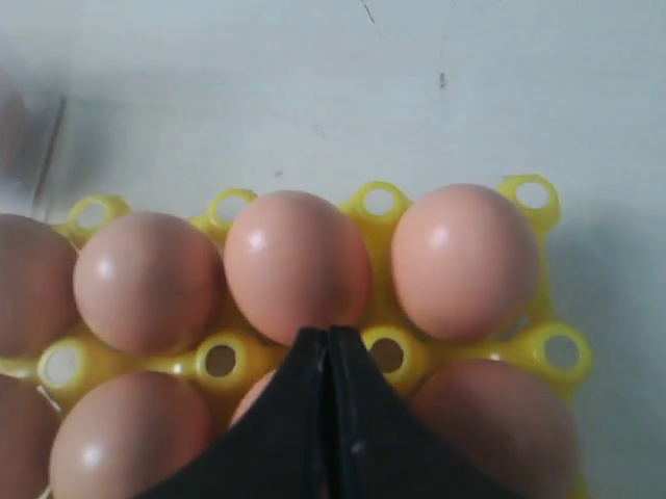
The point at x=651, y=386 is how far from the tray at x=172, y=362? Roughly 16.3 centimeters.
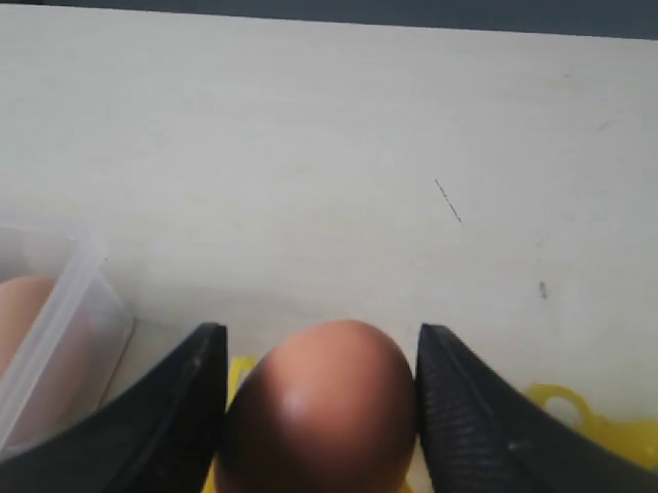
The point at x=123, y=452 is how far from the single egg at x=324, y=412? Roughly 3.9 centimeters.
